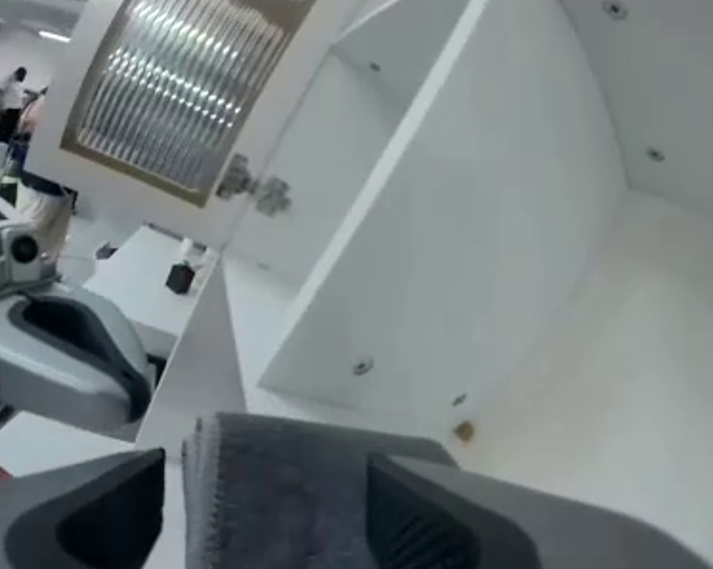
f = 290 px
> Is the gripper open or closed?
Open
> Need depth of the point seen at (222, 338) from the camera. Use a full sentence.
From the lens, the point seen at (222, 338) is about 435 mm away.
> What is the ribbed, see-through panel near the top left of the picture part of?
It is part of an open cabinet door.
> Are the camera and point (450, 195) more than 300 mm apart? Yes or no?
No
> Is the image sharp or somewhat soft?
Somewhat soft
